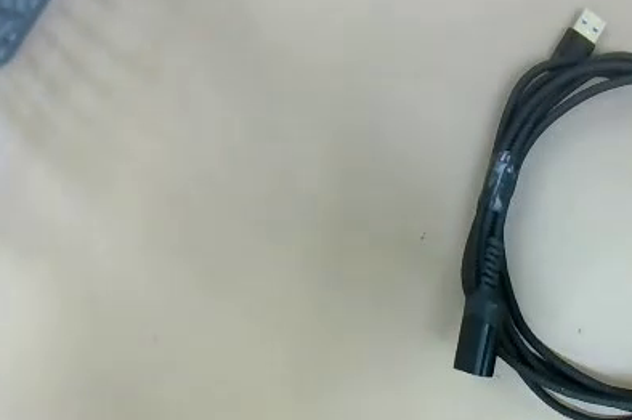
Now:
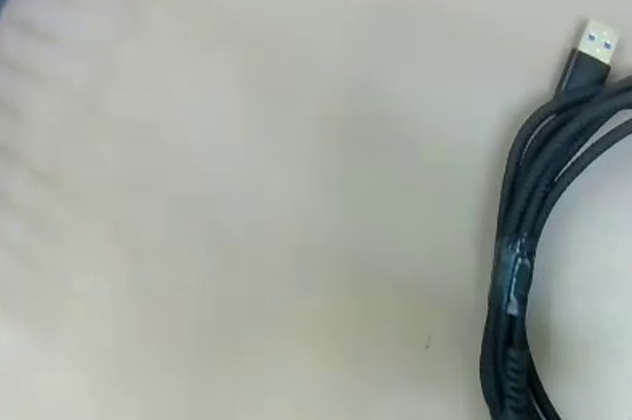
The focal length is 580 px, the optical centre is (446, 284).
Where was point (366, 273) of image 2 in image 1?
[385, 169]
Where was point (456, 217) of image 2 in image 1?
[462, 136]
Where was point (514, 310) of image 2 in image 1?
[498, 208]
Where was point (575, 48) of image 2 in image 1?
[570, 28]
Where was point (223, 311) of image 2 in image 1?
[261, 184]
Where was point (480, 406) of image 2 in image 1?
[457, 292]
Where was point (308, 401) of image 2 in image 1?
[317, 269]
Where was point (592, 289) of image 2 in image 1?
[559, 209]
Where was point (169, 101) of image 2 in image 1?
[251, 14]
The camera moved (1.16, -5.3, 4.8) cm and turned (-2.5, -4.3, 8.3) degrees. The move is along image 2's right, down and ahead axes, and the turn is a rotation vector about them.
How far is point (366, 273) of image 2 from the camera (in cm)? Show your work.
In image 1: (385, 169)
Lens distortion: small
Corrected for the turn = (385, 169) rotated by (2.5, 4.3, -8.3) degrees = (410, 150)
Shift in y = 150 - 273 = -123 px
Pixels from centre = 150 - 284 = -134 px
Depth = (focal length * move down - pixels from centre * move ahead) / shift = (580 * (-5.3) - (-134) * 4.8) / (-123) = (-3074 - (-643.2)) / (-123) = -2430.8 / (-123) = 19.8 cm
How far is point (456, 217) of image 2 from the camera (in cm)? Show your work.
In image 1: (462, 136)
Lens distortion: small
Corrected for the turn = (462, 136) rotated by (2.5, 4.3, -8.3) degrees = (482, 104)
Shift in y = 104 - 217 = -113 px
Pixels from centre = 104 - 284 = -180 px
Depth = (focal length * move down - pixels from centre * move ahead) / shift = (580 * (-5.3) - (-180) * 4.8) / (-113) = (-3074 - (-864)) / (-113) = -2210 / (-113) = 19.6 cm
